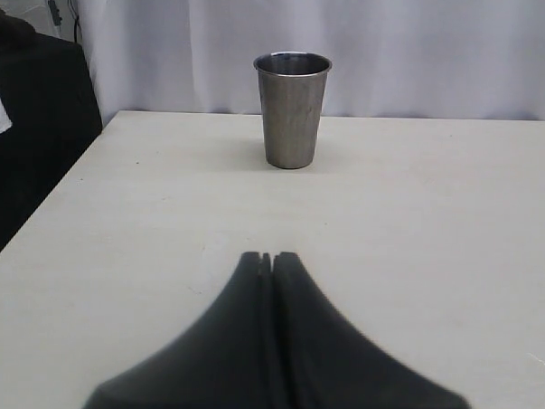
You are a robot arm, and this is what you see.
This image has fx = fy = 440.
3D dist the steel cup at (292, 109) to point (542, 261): 288 mm.
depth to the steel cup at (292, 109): 494 mm.
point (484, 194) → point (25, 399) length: 471 mm.
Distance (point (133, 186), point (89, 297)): 170 mm.
